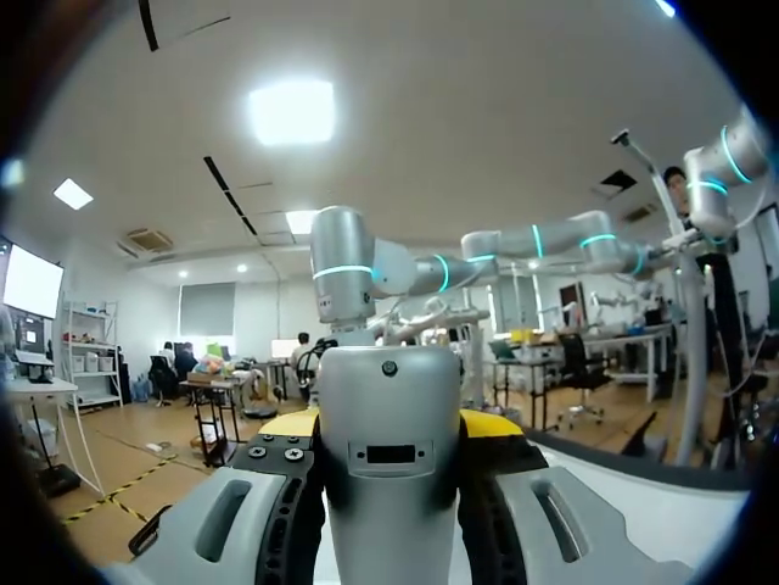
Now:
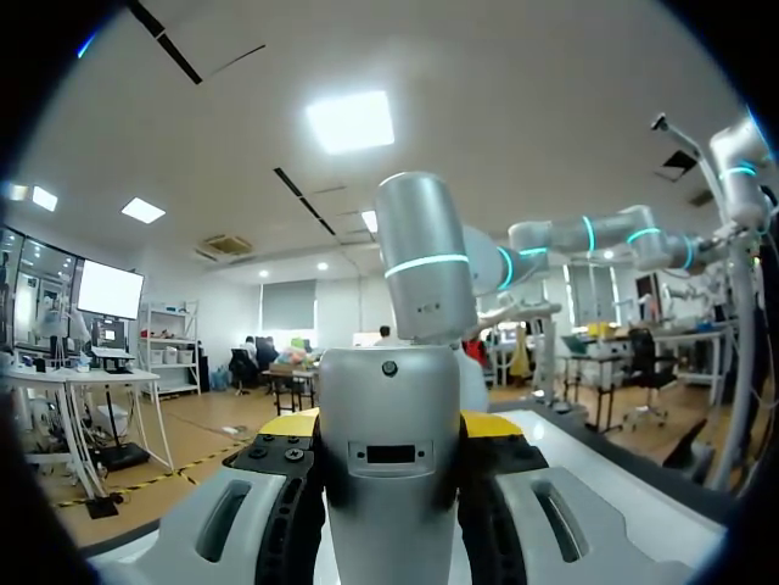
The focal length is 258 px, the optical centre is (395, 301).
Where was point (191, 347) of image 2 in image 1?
[111, 354]
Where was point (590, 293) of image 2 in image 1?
[515, 301]
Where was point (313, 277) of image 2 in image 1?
[232, 279]
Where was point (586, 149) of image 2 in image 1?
[524, 162]
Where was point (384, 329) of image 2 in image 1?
[302, 336]
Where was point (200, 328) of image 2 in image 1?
[119, 332]
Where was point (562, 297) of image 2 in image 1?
[487, 305]
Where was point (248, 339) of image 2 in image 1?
[167, 345]
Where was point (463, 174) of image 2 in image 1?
[394, 178]
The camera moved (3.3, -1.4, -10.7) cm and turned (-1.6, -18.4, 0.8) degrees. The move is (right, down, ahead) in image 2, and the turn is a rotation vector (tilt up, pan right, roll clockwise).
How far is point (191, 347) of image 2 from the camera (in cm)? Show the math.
In image 1: (111, 354)
Lens distortion: too large to triangulate
Depth ≈ 366.5 cm
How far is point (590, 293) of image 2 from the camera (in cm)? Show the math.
In image 1: (515, 301)
Lens distortion: too large to triangulate
Depth ≈ 391.8 cm
